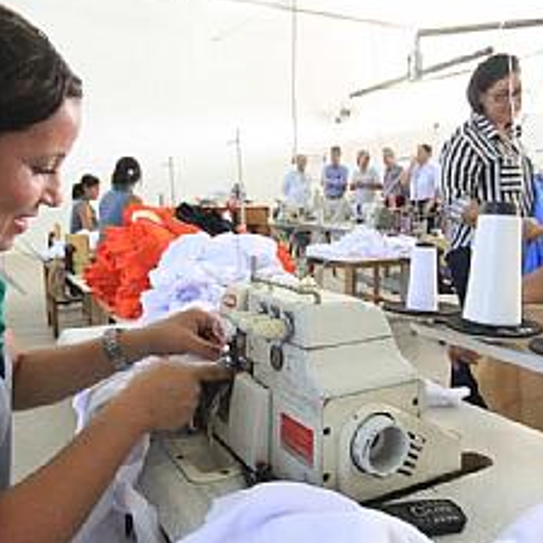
For this photo, is the orange fabric bundle near column 133, row 257 or the pile of white cloth near column 206, row 271 closer to the camera? Tell me briefly.
The closer one is the pile of white cloth.
